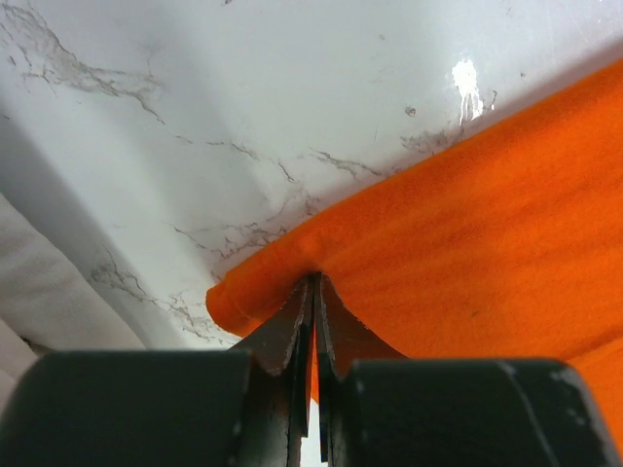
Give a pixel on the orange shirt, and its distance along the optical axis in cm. (467, 253), 14.7 cm
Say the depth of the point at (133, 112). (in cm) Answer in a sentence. The camera sees the point at (133, 112) at a depth of 12.1 cm.
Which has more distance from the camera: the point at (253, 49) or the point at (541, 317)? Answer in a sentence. Of the point at (541, 317) and the point at (253, 49), the one sitting further away is the point at (541, 317).
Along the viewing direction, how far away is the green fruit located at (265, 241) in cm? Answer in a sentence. I can't answer that: there isn't a green fruit in the photo.
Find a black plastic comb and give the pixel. I can't answer that: there isn't a black plastic comb in the photo.
